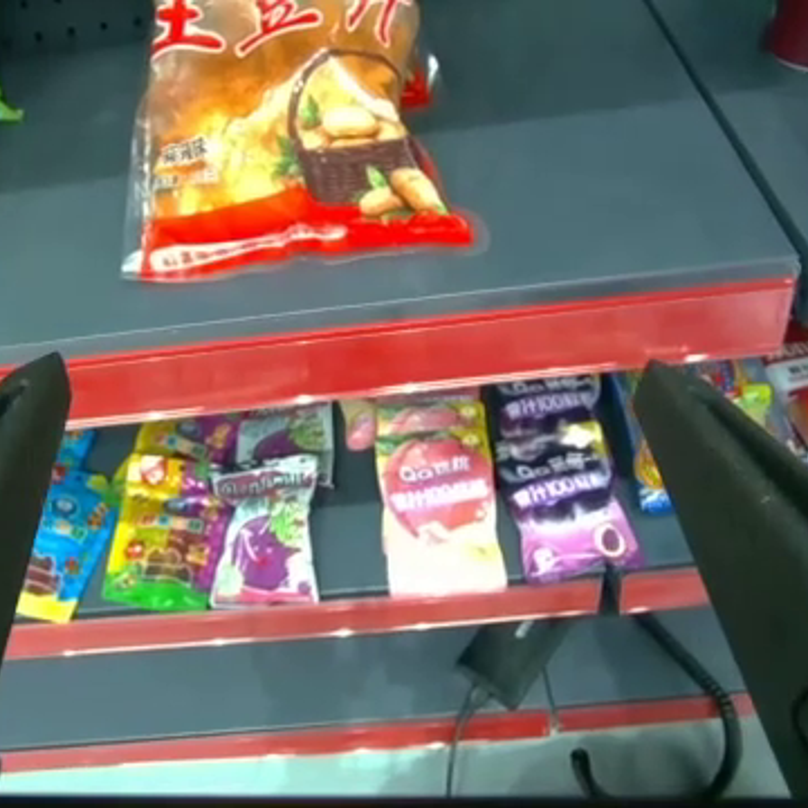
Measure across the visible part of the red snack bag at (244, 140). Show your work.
Actual size ≈ 14.8 cm
Opposite edges: (135, 140), (414, 140)
Apparent size = 414 - 135 = 279 px
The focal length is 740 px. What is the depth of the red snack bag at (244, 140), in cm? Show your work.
Distance = focal length * actual size / apparent size = 740 * 14.8 / 279 = 39.3 cm
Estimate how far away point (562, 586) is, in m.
0.701
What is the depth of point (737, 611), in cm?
9.8
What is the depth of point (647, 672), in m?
1.021
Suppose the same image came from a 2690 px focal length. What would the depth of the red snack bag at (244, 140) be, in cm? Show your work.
Distance = focal length * actual size / apparent size = 2690 * 14.8 / 279 = 142.7 cm
